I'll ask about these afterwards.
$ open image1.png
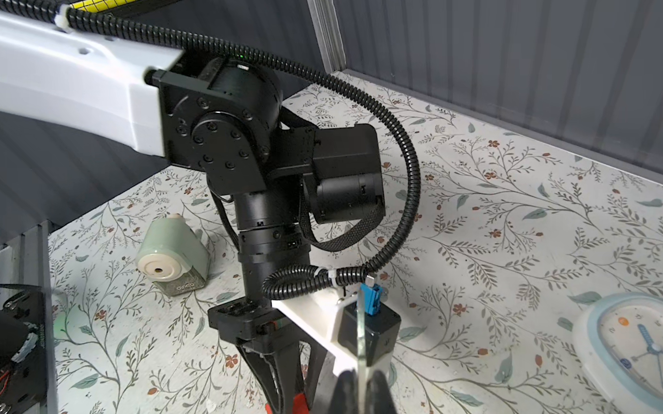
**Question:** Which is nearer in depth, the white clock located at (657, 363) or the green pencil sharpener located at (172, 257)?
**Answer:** The white clock.

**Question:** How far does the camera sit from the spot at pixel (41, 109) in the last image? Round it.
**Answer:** 22 cm.

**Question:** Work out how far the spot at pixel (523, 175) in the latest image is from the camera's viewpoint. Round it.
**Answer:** 46 cm.

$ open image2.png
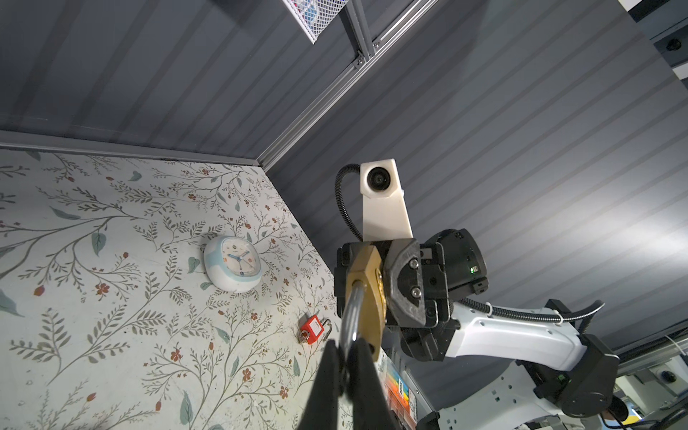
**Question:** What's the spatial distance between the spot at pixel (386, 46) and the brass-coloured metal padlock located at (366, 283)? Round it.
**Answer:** 73 cm.

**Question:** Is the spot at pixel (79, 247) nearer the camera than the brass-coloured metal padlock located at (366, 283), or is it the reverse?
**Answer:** The brass-coloured metal padlock located at (366, 283).

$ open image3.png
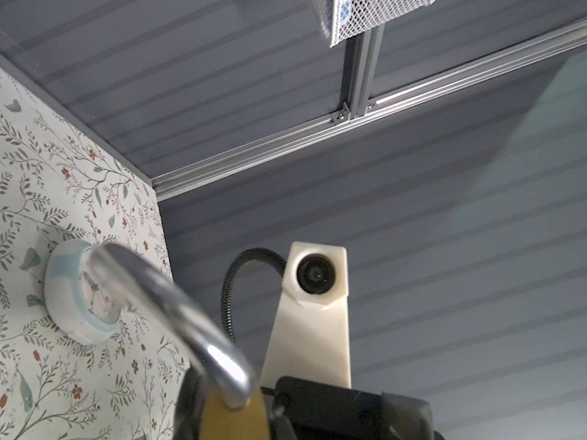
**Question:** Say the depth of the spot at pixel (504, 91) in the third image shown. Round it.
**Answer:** 82 cm.

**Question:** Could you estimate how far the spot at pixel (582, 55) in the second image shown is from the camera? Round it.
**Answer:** 57 cm.

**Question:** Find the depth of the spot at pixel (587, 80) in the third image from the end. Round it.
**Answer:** 43 cm.

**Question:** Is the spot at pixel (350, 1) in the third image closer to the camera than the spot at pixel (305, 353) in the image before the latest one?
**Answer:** Yes.

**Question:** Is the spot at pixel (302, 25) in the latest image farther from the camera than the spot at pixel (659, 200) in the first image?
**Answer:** Yes.

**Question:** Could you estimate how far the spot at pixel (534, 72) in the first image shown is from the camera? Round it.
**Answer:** 49 cm.

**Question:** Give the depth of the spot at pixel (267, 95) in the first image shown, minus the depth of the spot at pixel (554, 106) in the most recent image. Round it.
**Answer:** -57 cm.

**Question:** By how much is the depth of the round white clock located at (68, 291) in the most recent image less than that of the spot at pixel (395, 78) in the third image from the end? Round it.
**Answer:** 45 cm.

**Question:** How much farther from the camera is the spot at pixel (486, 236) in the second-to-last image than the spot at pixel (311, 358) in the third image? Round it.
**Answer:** 48 cm.

